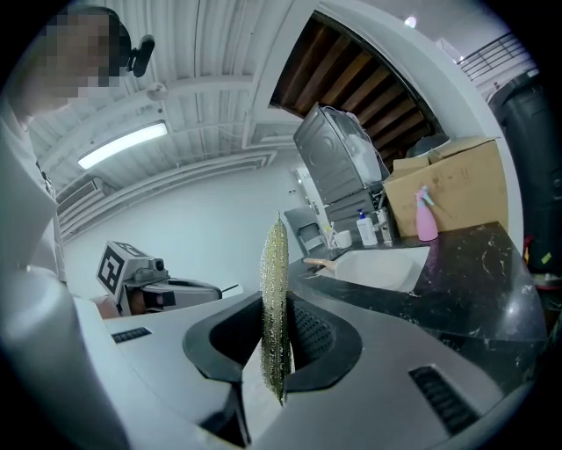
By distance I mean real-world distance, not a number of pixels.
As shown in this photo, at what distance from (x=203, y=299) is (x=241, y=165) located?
2720 millimetres

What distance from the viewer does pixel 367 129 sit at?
5.188 feet

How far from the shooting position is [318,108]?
0.895 metres

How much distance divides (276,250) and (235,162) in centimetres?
254.2

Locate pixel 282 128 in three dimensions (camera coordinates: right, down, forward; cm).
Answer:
(6.5, -172.9, 207.7)

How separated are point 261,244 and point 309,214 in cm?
115.0

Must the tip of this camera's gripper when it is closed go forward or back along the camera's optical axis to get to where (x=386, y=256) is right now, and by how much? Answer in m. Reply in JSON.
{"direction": "forward", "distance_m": 0.385}

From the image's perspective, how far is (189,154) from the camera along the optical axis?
6.214 ft

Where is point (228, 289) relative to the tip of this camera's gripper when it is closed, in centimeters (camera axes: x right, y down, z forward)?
(-82.6, 102.6, 189.9)

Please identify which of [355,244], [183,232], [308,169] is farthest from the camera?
[183,232]

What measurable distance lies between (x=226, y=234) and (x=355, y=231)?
198.7 centimetres

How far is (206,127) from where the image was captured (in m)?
1.405

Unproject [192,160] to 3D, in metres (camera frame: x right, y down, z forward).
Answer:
(-1.600, -1.202, 2.072)

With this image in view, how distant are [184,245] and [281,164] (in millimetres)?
2564

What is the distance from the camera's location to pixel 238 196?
7.990 feet

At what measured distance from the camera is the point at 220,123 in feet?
4.814

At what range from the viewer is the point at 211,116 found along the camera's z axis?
1435 mm

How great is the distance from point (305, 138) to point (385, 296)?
4.551 feet

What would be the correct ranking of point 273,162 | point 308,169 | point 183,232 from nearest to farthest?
point 308,169 < point 183,232 < point 273,162

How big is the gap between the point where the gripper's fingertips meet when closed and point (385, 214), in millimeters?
678

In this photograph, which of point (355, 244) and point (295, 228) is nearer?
point (355, 244)

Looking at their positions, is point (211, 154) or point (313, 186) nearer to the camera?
point (211, 154)

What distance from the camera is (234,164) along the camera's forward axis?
93.33 inches

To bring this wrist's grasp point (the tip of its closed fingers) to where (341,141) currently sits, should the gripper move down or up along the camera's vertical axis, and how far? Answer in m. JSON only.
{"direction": "up", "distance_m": 0.710}

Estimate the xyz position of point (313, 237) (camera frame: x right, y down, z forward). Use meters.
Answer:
(0.669, 0.251, 2.528)

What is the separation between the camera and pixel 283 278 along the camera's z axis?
0.094 meters

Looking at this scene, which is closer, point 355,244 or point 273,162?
point 355,244
